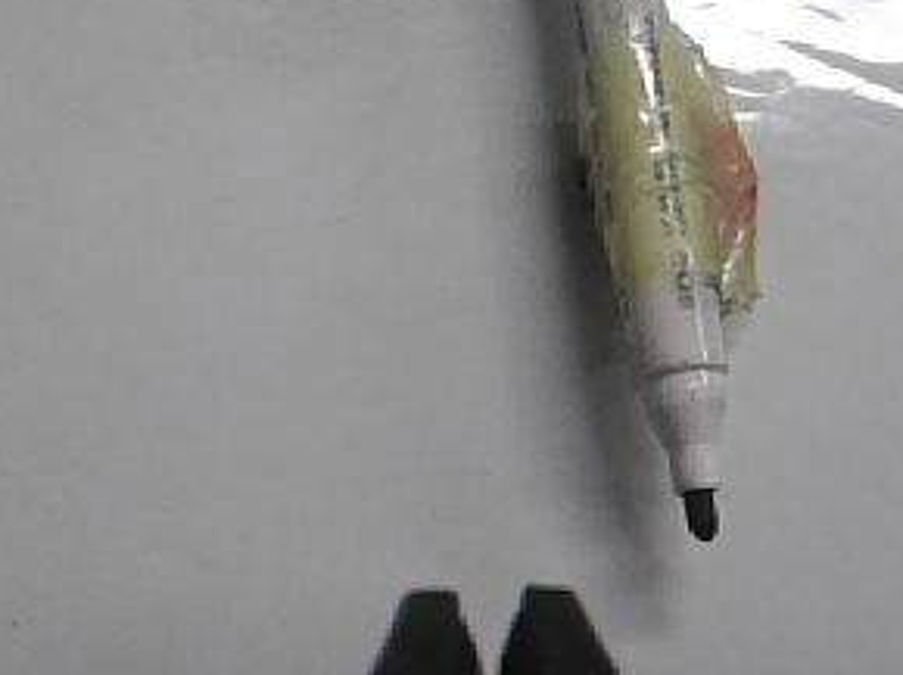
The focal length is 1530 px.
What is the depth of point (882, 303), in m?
0.265
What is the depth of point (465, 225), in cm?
26.8
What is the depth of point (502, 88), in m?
0.277
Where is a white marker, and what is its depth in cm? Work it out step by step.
Pixel: (642, 125)
Edges: (590, 174), (702, 161)
Apparent size = sqrt((702 - 590)^2 + (174 - 161)^2) = 113 px
Actual size: about 1.8 cm
Distance = focal length * actual size / apparent size = 1530 * 1.8 / 113 = 24.4 cm
